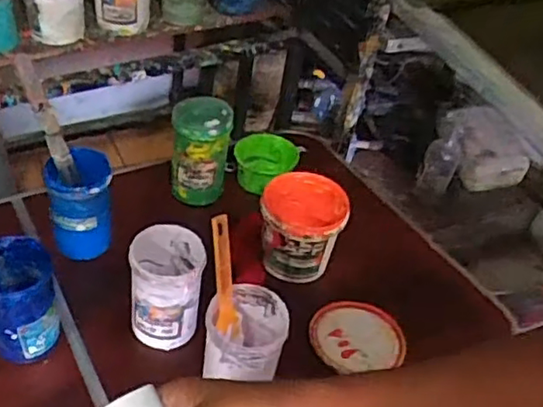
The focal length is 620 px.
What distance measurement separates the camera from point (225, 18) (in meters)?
1.309

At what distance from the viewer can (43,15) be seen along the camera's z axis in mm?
1137

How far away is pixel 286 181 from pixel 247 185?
16.2 centimetres

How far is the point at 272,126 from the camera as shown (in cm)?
196.4

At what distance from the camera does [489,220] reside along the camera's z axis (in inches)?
75.36

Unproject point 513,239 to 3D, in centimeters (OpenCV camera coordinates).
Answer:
(68.8, 10.7, 192.3)

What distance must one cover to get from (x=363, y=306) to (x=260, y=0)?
72.0 centimetres

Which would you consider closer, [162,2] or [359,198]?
[359,198]

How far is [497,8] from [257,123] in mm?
963

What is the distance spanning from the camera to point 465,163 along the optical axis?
1.923m

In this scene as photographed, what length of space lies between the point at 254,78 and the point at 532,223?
90.1 centimetres

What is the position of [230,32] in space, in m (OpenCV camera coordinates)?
(-0.084, -0.344, 1.270)

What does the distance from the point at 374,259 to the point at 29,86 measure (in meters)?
0.614

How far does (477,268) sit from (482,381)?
1.573 m

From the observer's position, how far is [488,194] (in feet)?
6.313

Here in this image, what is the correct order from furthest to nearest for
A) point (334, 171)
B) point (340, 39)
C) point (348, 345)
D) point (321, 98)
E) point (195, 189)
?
point (321, 98)
point (340, 39)
point (334, 171)
point (195, 189)
point (348, 345)

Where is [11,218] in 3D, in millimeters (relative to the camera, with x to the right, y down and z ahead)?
(-416, 23, 954)

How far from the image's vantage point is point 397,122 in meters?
2.002

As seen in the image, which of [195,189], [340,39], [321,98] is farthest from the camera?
[321,98]

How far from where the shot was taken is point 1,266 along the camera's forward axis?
75.9 centimetres

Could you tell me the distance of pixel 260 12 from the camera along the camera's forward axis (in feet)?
4.434

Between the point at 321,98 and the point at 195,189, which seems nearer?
the point at 195,189

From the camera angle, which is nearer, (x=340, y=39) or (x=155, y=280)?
(x=155, y=280)
